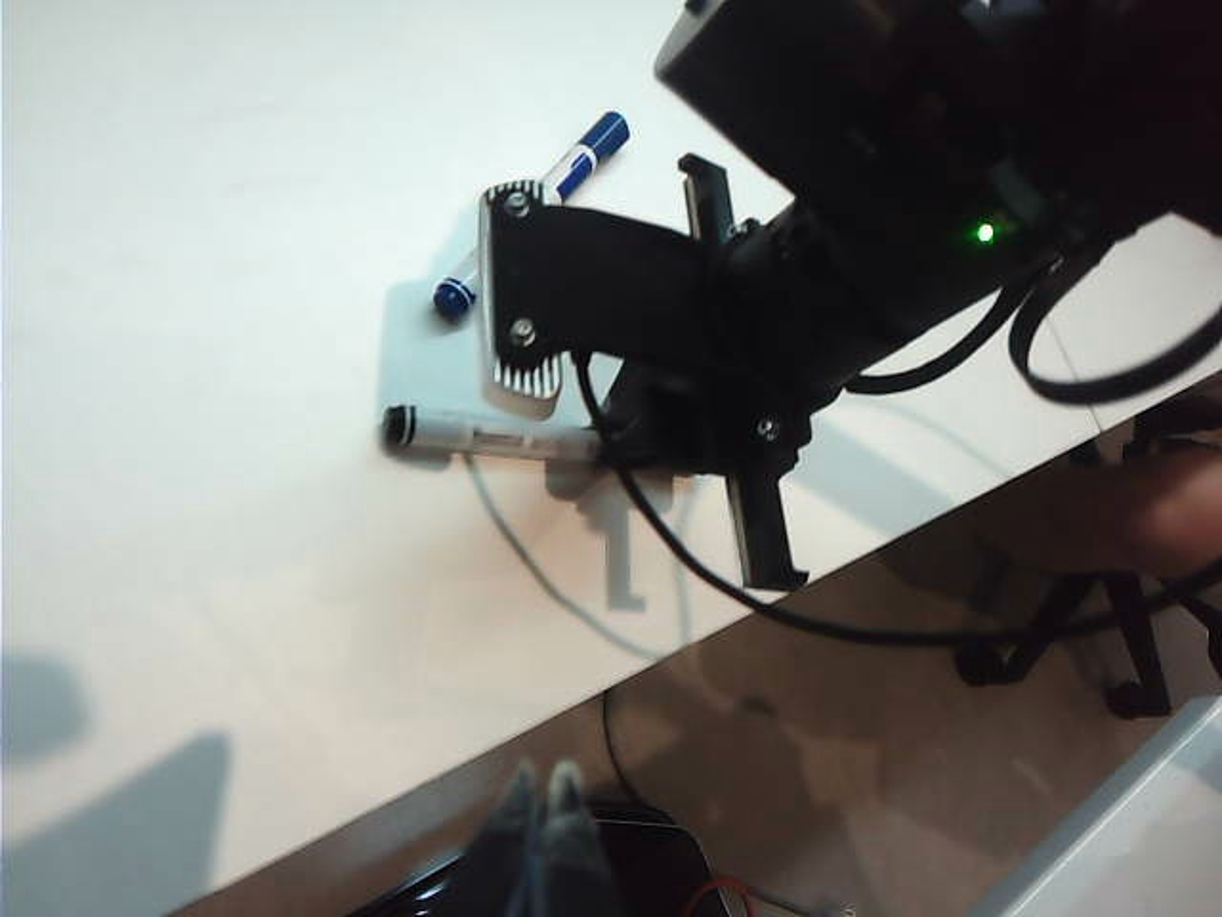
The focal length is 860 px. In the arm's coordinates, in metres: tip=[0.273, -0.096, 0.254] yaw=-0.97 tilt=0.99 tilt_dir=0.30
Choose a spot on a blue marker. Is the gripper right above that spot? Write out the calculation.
Blue marker: pixel (455, 295)
Where the gripper would land: (302, 828)
Error right in the image: about 0.023 m
Error up in the image: about 0.199 m
Image right, in the arm's axes = (cos(yaw), sin(yaw)) = (cos(-0.97), sin(-0.97)) = (0.565, -0.825)
Image up, in the arm's axes = (-sin(yaw), cos(yaw)) = (0.825, 0.565)
Move = error right * image right + error up * image up = 0.023 * (0.565, -0.825) + 0.199 * (0.825, 0.565) = (0.177, 0.093) m
Goal = tip + move = (0.273, -0.096) + (0.177, 0.093) = (0.450, -0.003) m
Length of the move = sqrt(0.177^2 + 0.093^2) = 0.200 m
Lined up (within 0.02 m)? 0.200 >= 0.02, so no
